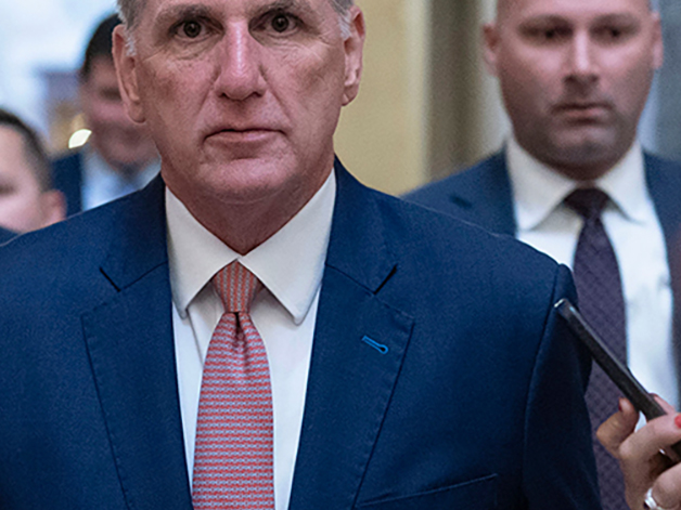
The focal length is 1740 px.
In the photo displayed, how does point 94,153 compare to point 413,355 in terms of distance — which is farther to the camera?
point 94,153

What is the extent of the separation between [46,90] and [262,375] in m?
10.1

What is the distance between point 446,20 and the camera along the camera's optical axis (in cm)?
746

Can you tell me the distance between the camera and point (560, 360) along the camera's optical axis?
7.08 ft

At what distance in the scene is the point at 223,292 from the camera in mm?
2126

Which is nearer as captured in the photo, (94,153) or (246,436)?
(246,436)

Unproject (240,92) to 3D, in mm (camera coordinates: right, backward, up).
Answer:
(-121, -2100, 196)

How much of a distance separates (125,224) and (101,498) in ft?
1.24

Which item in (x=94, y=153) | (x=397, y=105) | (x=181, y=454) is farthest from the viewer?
(x=397, y=105)

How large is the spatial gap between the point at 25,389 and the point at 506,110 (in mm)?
1561

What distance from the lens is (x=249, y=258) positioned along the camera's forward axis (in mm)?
2123

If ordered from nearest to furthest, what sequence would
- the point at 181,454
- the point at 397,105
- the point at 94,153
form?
the point at 181,454 < the point at 94,153 < the point at 397,105

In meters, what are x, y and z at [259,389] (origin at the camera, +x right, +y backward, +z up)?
(-0.10, -2.07, -0.16)

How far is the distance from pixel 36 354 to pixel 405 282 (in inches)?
18.0

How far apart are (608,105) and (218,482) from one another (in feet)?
5.09

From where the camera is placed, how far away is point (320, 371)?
2050 millimetres

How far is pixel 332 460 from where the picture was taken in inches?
78.9

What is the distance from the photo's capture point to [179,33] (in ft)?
7.22

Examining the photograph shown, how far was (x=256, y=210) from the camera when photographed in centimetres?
212

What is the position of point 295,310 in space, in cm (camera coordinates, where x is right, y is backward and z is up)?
(-6, -212, -7)

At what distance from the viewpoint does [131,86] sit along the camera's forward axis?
229cm

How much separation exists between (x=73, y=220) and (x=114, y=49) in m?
0.26

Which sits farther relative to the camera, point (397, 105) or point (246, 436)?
point (397, 105)
